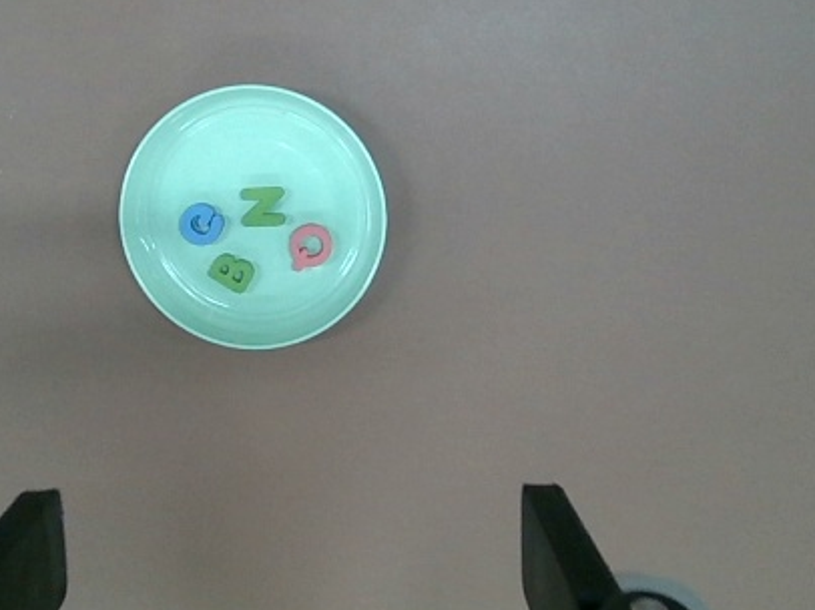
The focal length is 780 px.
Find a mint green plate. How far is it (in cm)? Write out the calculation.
Pixel: (265, 275)
Edges: (121, 217), (386, 217)
Size in pixels = 386 - 121 = 265 px
Real size ≈ 19.8 cm
Distance = focal length * real size / size in pixels = 780 * 19.8 / 265 = 58.3 cm
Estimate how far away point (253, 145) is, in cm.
58.9
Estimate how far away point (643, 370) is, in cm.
61.1
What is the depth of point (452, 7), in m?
0.57
